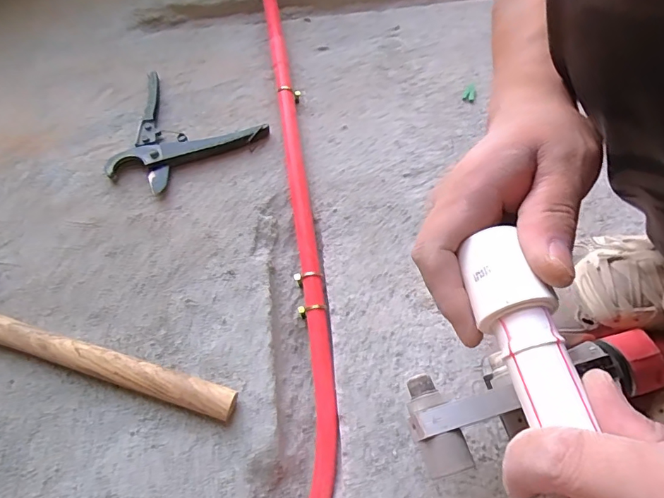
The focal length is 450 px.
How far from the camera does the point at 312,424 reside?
0.44 metres

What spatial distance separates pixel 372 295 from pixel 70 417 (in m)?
0.31

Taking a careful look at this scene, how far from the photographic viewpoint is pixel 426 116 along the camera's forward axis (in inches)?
23.17

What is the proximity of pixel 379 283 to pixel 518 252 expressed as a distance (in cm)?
28.0

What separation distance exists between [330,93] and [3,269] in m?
0.43

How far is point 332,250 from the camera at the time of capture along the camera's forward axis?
0.49 metres

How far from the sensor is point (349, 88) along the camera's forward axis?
603mm

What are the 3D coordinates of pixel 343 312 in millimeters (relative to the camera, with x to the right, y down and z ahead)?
(12, 65, 461)

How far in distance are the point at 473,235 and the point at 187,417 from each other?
1.058ft

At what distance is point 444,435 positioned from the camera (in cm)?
32.2

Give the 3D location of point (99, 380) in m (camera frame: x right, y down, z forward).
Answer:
(-0.216, 0.122, 0.415)

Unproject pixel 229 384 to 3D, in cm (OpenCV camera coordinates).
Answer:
(-9.7, 12.8, 42.4)

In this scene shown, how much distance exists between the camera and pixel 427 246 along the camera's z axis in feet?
0.69

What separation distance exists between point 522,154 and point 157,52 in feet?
1.84

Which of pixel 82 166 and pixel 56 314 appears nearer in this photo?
pixel 56 314

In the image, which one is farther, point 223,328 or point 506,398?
point 223,328

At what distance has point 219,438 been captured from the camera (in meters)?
0.40

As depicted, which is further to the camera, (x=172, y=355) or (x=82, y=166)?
(x=82, y=166)

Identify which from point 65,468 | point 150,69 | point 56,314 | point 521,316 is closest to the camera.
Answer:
point 521,316

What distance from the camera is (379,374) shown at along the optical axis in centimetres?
43.3

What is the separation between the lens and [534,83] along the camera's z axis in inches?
10.35

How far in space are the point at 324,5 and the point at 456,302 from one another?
0.65m

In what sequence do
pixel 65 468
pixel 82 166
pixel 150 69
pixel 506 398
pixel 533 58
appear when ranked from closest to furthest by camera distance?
1. pixel 533 58
2. pixel 506 398
3. pixel 65 468
4. pixel 82 166
5. pixel 150 69
